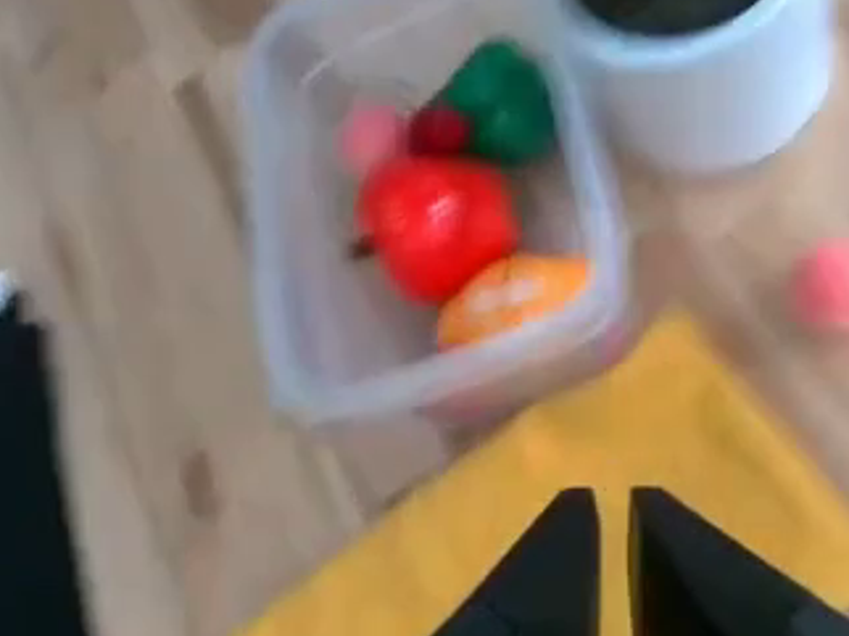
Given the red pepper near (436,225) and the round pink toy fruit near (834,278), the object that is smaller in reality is the round pink toy fruit.
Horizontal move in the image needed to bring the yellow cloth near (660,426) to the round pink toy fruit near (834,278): right.
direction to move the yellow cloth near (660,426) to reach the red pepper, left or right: left
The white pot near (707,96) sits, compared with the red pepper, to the right in the photo.
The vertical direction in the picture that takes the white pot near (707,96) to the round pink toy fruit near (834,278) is down.
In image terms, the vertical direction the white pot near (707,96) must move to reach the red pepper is down.
